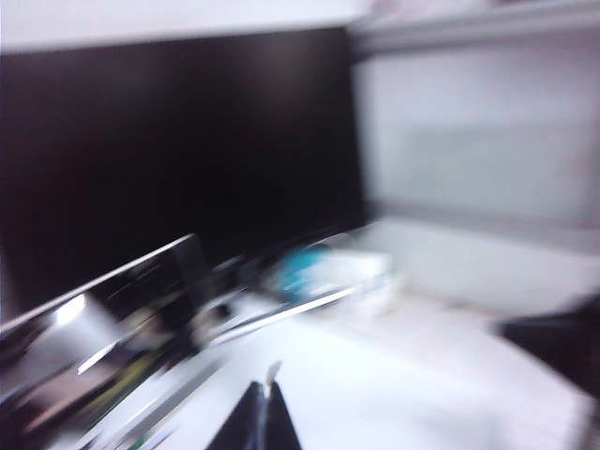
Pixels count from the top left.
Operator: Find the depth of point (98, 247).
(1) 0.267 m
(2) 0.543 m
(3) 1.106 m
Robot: (2)
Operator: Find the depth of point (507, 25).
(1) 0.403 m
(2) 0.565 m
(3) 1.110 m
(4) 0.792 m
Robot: (2)
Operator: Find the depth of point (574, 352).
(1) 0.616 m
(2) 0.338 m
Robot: (2)
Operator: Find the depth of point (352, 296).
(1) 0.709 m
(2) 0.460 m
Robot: (1)
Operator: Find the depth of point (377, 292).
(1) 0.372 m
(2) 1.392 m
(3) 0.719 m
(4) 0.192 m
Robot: (3)
